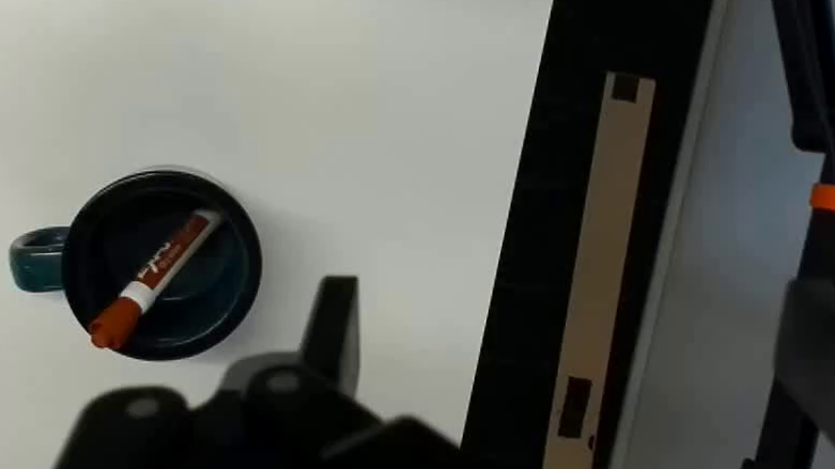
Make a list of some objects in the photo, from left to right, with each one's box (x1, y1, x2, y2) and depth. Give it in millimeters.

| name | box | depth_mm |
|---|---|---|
| dark teal mug | [10, 169, 262, 361] | 421 |
| orange dry-erase marker | [89, 209, 221, 349] | 406 |

